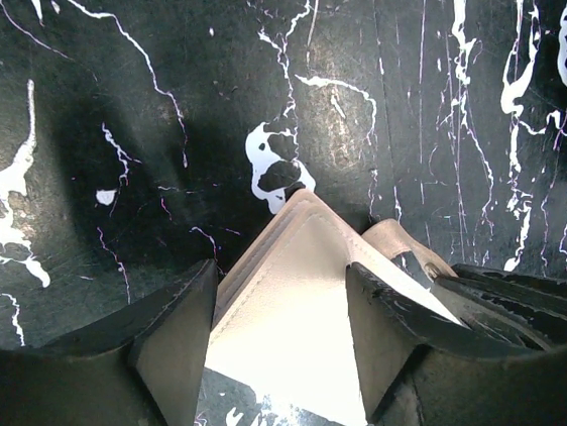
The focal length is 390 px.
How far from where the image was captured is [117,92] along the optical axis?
0.122m

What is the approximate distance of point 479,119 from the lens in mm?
186

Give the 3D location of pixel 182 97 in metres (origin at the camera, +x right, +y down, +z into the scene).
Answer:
(-0.033, -0.038, 0.130)

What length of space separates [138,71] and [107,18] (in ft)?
0.053

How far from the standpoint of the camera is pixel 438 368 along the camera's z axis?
0.204ft

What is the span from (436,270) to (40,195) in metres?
0.136

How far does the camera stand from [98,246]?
0.434 ft

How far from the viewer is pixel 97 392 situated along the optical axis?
0.184 feet

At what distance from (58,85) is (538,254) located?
262mm

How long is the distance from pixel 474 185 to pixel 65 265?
185 mm

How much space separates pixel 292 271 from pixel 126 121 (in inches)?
2.96

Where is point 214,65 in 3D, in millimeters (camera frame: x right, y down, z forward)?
(-23, -49, 131)

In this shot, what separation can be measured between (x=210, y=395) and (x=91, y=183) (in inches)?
4.06

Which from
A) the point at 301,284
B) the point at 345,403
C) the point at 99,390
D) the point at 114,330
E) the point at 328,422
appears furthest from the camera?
the point at 328,422

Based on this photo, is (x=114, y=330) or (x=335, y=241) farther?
(x=335, y=241)

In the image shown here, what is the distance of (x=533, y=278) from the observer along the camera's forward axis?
0.372ft

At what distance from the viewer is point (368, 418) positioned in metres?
0.108

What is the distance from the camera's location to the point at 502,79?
0.185 meters

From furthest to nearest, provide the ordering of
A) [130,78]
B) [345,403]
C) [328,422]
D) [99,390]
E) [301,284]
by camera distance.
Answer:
[328,422] → [345,403] → [301,284] → [130,78] → [99,390]

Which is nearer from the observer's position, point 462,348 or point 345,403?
point 462,348

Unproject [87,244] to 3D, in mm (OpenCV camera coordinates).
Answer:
(-66, 11, 131)

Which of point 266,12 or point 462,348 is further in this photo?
point 266,12

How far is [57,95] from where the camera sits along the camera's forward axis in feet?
0.378
